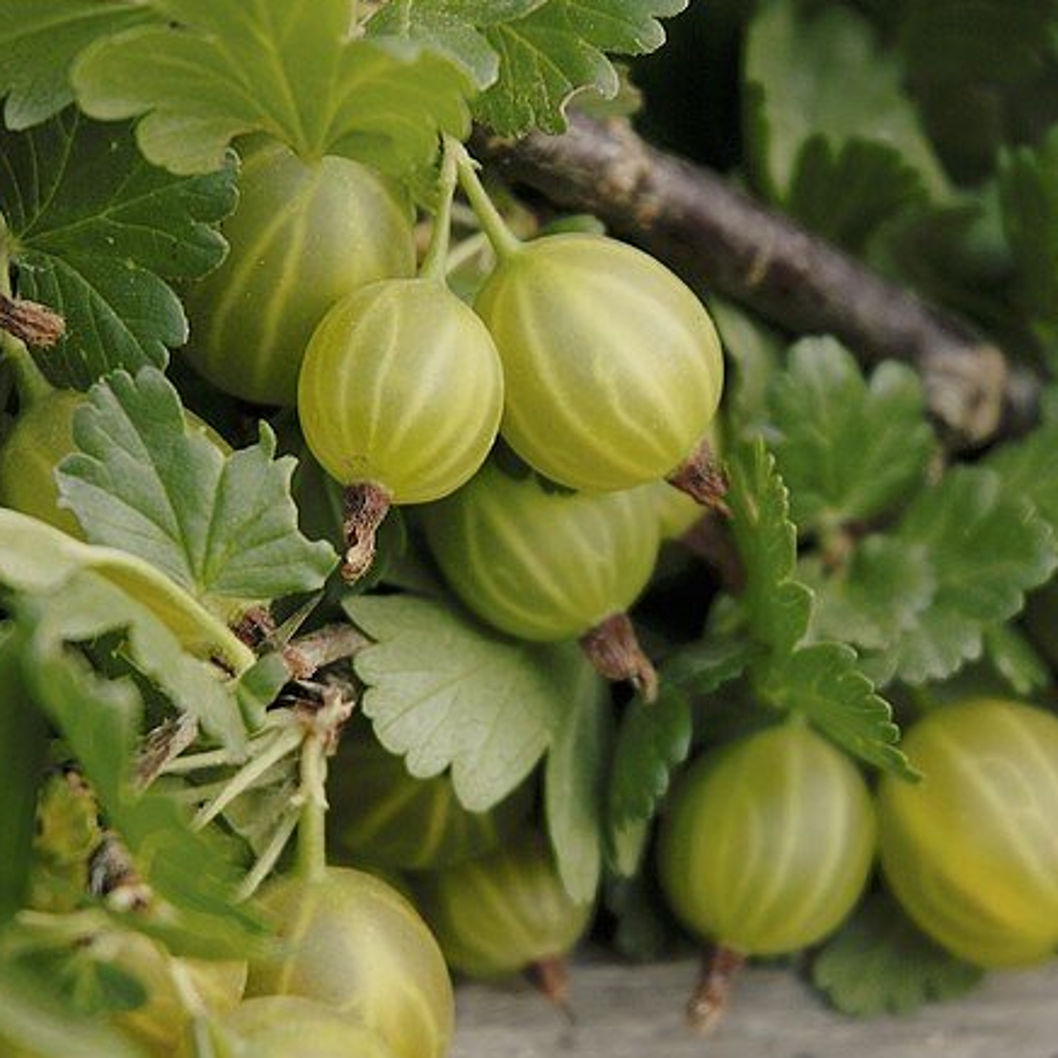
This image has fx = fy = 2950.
Q1. depth from camera for the branch
Report lengths in mm.
A1. 227

Q2. the depth at point 981,1001 (mm)?
A2. 230

Q3. What is the depth value of point 437,749 (mm)?
A3. 198

Q4. I want to know how far the branch at pixel 773,265 is from point 567,1018. Report lengths in mm.
A4. 60

Q5. Tell me the distance from the viewpoint to point 657,950. Report lengths in mm.
A5. 227

Q6. Work out how far point 657,950 is from point 981,1001. Report lengths in mm.
A6. 26

Q7. Camera-to-point 567,1018 range (mm)?
A7. 223

